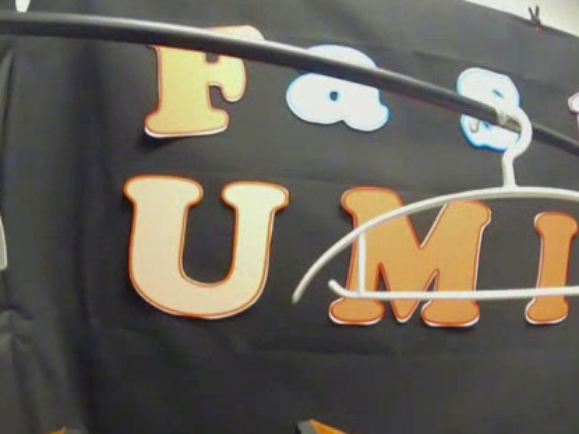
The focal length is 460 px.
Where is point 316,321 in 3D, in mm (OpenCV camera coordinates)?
(63, 252, 934)

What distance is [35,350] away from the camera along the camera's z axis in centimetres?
84.2

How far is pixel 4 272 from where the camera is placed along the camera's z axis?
2.756ft

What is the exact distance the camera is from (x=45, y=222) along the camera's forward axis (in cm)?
89.8

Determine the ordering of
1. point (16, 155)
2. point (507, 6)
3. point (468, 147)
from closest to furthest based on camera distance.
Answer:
1. point (16, 155)
2. point (468, 147)
3. point (507, 6)

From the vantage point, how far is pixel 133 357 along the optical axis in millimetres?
896

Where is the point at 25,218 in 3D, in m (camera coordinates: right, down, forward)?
(-0.590, 0.000, 0.879)

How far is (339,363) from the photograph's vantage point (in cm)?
92.7

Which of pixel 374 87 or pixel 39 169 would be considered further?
pixel 39 169

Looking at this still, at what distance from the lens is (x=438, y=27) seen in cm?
114.2

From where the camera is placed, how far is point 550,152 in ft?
3.431

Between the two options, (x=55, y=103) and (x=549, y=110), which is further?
(x=549, y=110)

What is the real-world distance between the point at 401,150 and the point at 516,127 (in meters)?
0.627

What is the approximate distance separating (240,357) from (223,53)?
784mm

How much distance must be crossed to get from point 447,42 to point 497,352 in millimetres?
926

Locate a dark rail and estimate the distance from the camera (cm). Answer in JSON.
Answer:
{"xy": [274, 55], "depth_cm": 29.8}

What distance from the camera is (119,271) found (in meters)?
0.917

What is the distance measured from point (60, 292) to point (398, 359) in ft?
2.570
